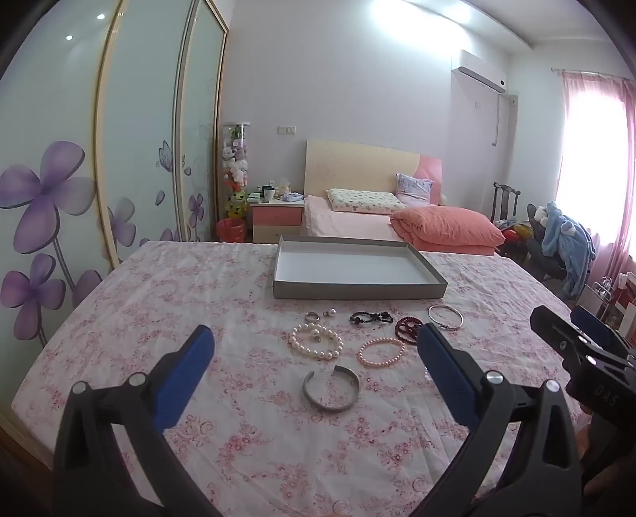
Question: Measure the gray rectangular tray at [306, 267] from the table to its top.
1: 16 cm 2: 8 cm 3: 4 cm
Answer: 3

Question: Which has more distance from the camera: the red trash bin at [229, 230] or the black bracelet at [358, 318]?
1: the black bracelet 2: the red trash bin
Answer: 2

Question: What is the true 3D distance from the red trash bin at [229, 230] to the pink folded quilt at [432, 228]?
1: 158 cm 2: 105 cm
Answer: 1

